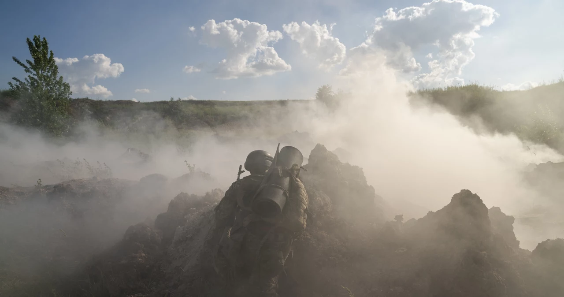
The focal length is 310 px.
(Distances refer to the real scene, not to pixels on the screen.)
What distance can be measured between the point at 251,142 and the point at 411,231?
1457 cm

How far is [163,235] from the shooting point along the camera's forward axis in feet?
26.3

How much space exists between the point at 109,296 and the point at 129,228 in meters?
1.73

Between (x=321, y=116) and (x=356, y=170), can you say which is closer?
(x=356, y=170)

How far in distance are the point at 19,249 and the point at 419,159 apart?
1412 centimetres

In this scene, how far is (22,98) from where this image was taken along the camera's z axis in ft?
50.8

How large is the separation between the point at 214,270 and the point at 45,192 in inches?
269

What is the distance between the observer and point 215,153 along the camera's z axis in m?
18.1

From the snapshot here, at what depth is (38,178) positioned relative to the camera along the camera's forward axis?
13273mm

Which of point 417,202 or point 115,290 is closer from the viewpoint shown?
point 115,290

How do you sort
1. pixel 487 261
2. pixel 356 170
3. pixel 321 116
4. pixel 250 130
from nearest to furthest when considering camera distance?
pixel 487 261
pixel 356 170
pixel 321 116
pixel 250 130

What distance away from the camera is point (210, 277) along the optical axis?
6203 millimetres

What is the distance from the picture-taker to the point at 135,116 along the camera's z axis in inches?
1240

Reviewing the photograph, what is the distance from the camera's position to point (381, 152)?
14.8 m

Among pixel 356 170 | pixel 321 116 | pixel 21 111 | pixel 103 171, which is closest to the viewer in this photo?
pixel 356 170

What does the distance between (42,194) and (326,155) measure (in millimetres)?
8640

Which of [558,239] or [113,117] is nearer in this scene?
[558,239]

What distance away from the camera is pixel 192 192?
1101 centimetres

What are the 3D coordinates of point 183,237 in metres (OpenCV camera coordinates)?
(-2.40, 2.19, 7.50)

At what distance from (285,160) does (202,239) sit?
2.81 meters

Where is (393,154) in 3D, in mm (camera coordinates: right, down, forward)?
(5249, 280, 14383)

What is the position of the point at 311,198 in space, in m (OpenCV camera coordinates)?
(0.68, 1.13, 7.00)

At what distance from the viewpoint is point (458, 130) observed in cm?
1634
